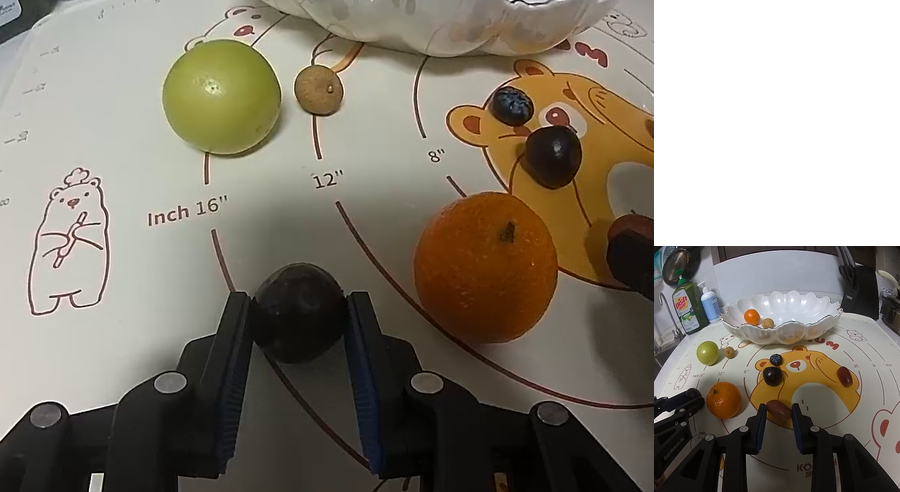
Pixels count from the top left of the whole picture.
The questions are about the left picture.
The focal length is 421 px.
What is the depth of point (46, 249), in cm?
15.8
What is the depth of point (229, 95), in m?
0.154
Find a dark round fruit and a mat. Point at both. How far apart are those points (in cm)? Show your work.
Dark round fruit: pixel (299, 313), depth ≈ 10.7 cm
Mat: pixel (29, 143), depth ≈ 20.2 cm
Difference across the image ≈ 16.3 cm
Depth difference = 20.2 - 10.7 = 9.5 cm
Straight-line distance = √(difference across the image² + depth difference²) = √(16.3² + 9.5²) = 18.9 cm
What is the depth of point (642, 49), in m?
0.242
